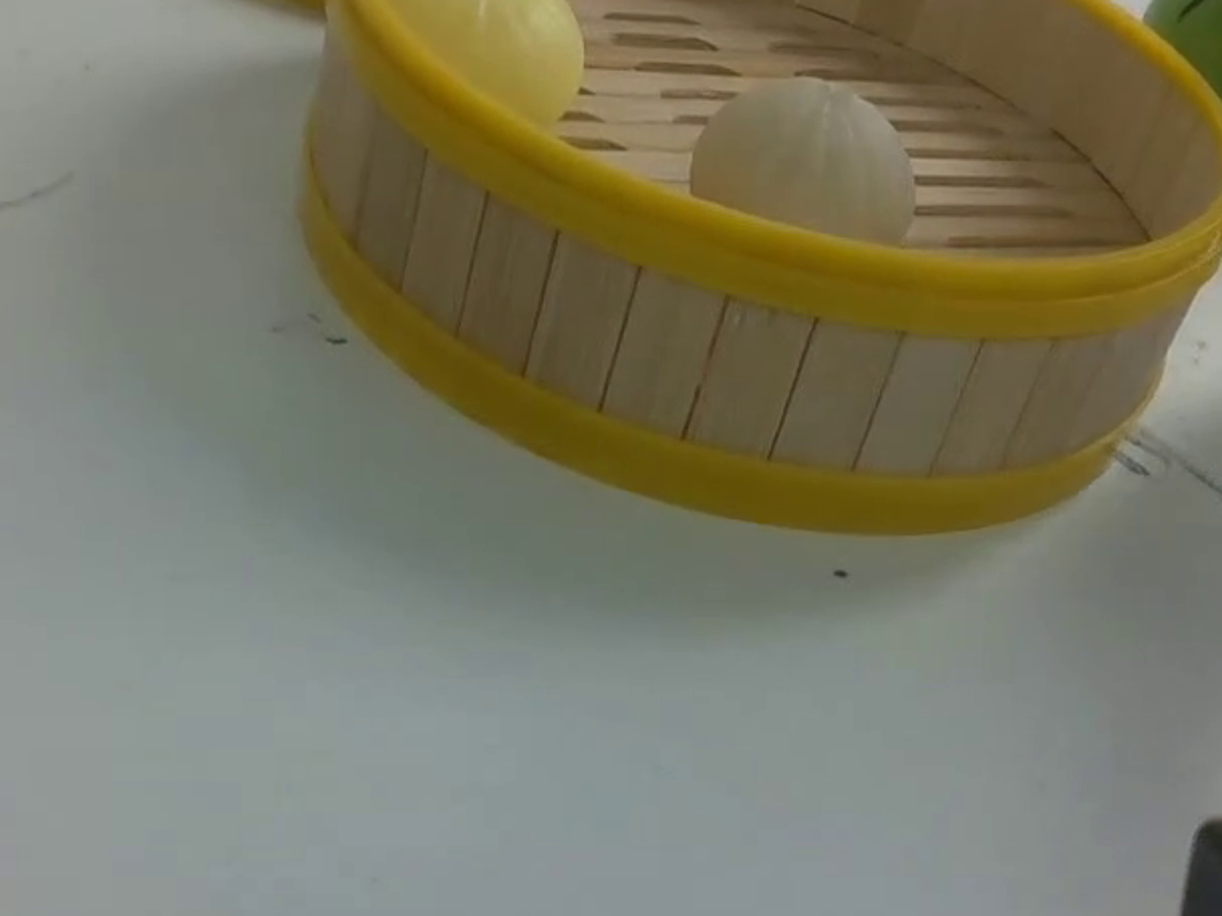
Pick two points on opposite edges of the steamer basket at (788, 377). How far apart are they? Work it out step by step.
True size ≈ 19.5 cm
Opposite edges: (326, 53), (1176, 325)
Size in pixels = √((1176 - 326)² + (325 - 53)²) = 892 px
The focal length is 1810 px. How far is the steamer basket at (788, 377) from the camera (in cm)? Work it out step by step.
Depth = focal length · true size / size in pixels = 1810 · 19.5 / 892 = 39.6 cm
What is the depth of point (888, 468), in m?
0.383
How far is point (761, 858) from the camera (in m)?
0.315
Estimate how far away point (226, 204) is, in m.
0.435
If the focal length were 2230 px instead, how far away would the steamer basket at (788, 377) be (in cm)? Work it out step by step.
Depth = focal length · true size / size in pixels = 2230 · 19.5 / 892 = 48.8 cm
